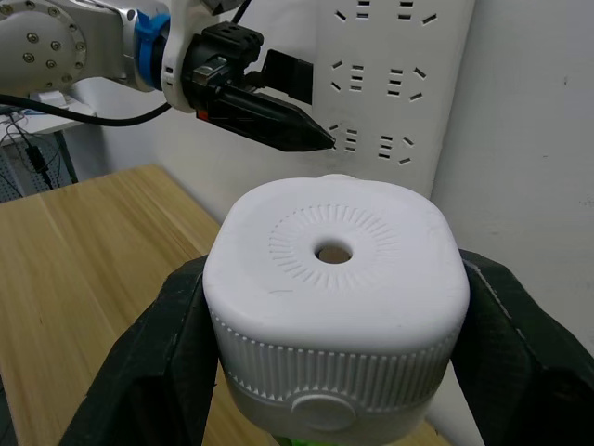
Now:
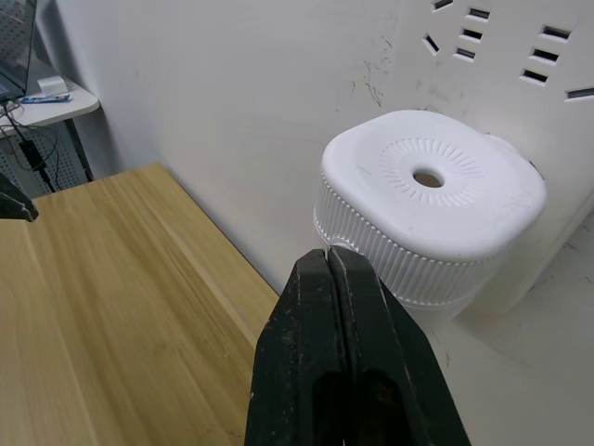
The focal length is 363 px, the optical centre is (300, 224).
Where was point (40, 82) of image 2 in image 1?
[41, 95]
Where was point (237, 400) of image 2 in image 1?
hidden
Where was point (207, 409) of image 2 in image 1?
hidden
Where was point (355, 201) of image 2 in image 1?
moved
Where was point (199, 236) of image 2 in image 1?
[190, 216]
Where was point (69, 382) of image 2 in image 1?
[96, 315]
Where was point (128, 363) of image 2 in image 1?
[140, 303]
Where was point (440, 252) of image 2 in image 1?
moved
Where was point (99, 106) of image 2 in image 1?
[95, 117]
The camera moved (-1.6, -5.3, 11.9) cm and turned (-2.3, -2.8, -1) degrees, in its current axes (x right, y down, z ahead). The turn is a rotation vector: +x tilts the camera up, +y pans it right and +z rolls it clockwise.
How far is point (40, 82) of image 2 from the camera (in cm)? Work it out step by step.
Same point in image 1: (41, 95)
Lens distortion: too large to triangulate
Estimated depth ≈ 84.8 cm
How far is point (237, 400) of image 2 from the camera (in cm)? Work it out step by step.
Same point in image 1: hidden, so can't triangulate
Estimated depth ≈ 31.4 cm
